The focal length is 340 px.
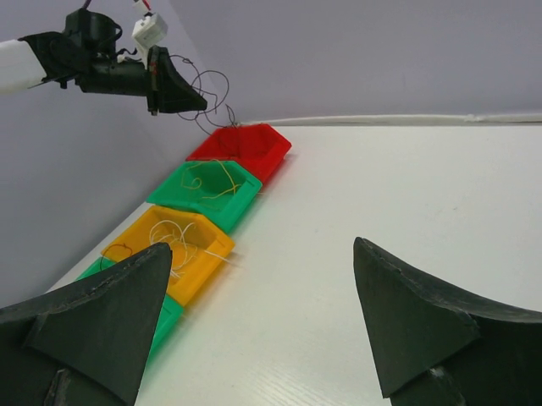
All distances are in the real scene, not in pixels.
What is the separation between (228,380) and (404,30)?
1.906 feet

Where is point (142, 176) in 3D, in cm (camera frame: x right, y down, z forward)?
(-31.4, -7.0, 80.8)

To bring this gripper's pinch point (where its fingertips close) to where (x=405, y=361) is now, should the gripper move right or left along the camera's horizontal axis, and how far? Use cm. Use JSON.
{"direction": "right", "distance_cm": 4.2}

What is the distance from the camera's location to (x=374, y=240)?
44.5 centimetres

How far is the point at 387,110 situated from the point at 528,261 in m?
0.410

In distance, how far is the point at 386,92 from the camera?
2.111 feet

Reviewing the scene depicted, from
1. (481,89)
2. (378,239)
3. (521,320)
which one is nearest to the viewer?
(521,320)

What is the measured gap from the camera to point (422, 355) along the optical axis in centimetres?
8.1

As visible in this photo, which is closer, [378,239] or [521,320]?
[521,320]

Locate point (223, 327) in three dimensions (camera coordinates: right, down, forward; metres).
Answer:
(-0.063, 0.159, 0.432)

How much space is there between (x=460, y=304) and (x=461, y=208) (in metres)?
0.406

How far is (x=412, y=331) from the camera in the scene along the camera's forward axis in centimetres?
8.6

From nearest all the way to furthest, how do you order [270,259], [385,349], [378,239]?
[385,349] → [378,239] → [270,259]

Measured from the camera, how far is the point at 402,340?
3.67 inches

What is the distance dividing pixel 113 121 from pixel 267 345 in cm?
60.4

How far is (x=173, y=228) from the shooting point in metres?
0.577

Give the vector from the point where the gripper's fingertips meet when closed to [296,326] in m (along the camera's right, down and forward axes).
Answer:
(0.034, 0.124, 0.244)

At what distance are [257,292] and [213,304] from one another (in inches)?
2.59

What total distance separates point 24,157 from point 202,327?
49.1 cm

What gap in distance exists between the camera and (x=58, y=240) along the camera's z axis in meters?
0.690

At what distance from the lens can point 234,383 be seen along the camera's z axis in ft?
1.211

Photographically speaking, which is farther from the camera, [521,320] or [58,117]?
[58,117]

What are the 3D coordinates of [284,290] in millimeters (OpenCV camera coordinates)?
(16, 112, 440)

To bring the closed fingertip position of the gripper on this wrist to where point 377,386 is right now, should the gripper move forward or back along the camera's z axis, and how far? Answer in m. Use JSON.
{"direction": "forward", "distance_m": 0.164}

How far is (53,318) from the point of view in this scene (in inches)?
2.78

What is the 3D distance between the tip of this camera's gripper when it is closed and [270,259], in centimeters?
34.9

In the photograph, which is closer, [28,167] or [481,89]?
[481,89]
